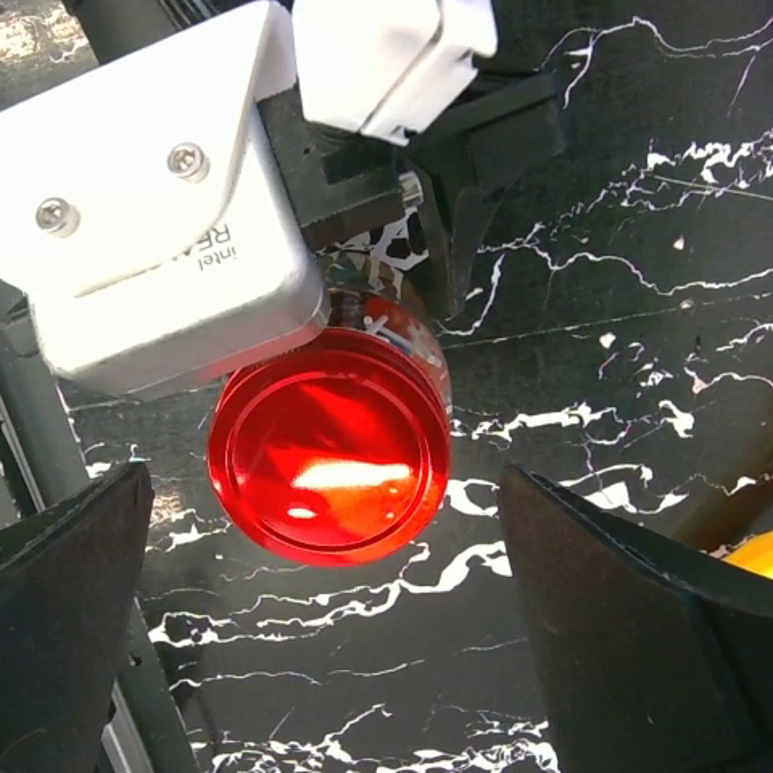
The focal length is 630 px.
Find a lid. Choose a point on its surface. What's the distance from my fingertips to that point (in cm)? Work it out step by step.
Where the fingertips would meet: at (324, 475), depth ≈ 14.9 cm
Lid: at (329, 443), depth ≈ 15.4 cm
Ahead = object depth − fingertip depth = 15.4 − 14.9 = 0.5 cm
Right of the fingertips ≈ 0.1 cm
Down from the fingertips ≈ -0.7 cm
Distance = √(ahead² + right² + down²) = √(0.5² + 0.1² + (-0.7)²) = 0.9 cm
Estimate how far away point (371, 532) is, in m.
0.16
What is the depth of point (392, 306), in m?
0.21
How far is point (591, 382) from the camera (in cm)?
28.9
